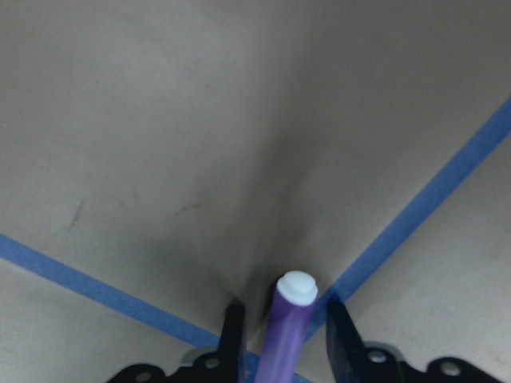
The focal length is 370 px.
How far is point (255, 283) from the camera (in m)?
0.149
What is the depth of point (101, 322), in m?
0.154
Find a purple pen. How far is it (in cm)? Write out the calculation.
Location: (295, 295)
Edge pixels: (268, 324), (304, 333)
Size in the image = √((304 − 268)² + (333 − 324)²) = 37 px
Actual size ≈ 1.4 cm
Depth = focal length × actual size ÷ size in the image = 370 × 1.4 ÷ 37 = 14.0 cm
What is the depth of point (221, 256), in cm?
14.3
